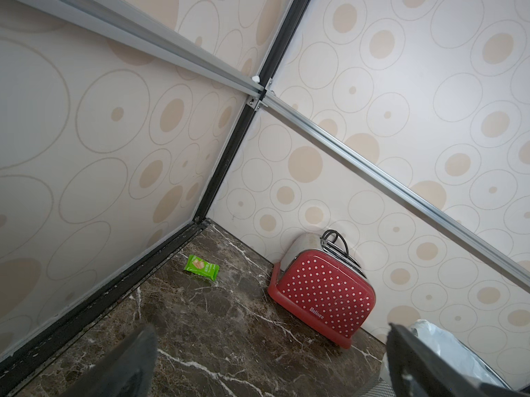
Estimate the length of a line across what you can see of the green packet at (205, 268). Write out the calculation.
Actual size ~ 8.1 cm
Opposite edges: (187, 261), (217, 273)
Apparent size = sqrt((217 - 187)**2 + (273 - 261)**2) = 32 px
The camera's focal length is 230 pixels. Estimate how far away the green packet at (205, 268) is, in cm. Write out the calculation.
Depth = focal length * actual size / apparent size = 230 * 8.1 / 32 = 58.2 cm
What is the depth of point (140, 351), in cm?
8.0
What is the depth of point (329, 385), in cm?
54.4
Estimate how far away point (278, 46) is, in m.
0.61
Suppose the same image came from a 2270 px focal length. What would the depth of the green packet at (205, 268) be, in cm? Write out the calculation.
Depth = focal length * actual size / apparent size = 2270 * 8.1 / 32 = 574.6 cm
